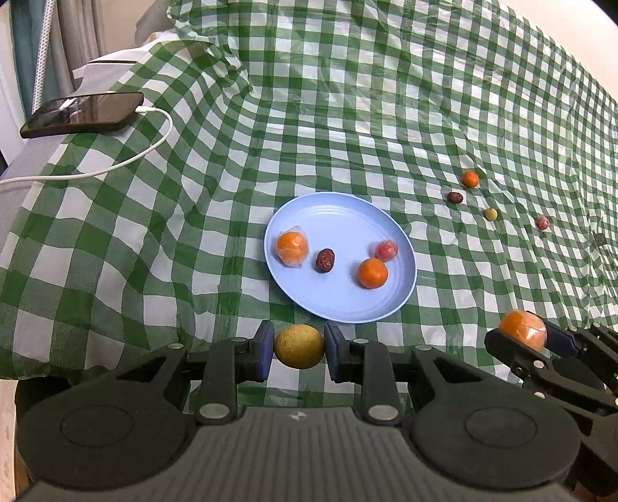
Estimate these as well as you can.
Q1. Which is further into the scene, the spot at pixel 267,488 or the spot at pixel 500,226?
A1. The spot at pixel 500,226

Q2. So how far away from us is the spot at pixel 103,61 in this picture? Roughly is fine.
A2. 28 cm

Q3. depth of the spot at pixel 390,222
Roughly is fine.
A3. 39 cm

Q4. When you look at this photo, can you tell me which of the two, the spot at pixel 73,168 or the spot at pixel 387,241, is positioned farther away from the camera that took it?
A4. The spot at pixel 387,241

